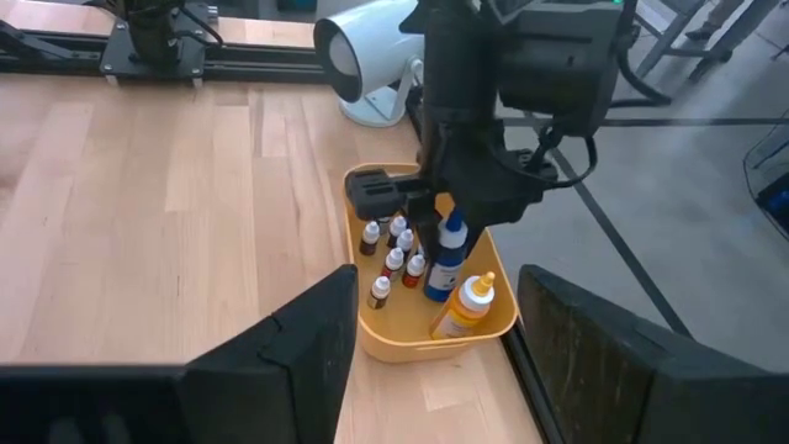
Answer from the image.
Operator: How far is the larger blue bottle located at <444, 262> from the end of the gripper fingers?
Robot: 10.9 inches, roughly.
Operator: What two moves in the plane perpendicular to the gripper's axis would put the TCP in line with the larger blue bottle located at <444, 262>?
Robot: It's 1.4 inches right and 4.7 inches down in the gripper's frame.
